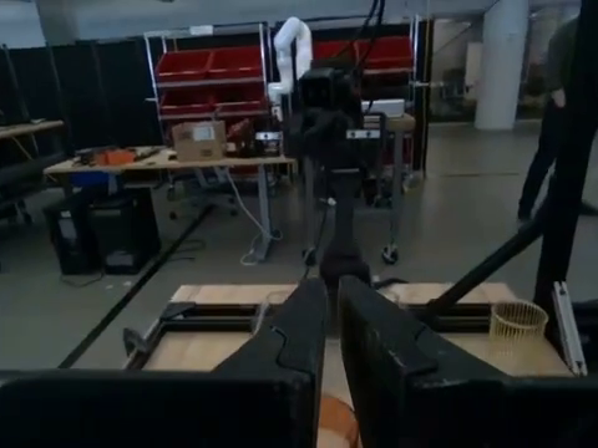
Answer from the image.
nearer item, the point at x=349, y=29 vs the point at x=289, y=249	The point at x=289, y=249.
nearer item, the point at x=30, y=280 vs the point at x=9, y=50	The point at x=30, y=280.
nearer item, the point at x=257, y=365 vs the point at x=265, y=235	The point at x=257, y=365.
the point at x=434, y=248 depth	10.1 feet.
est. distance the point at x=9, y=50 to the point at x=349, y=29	12.5 feet.
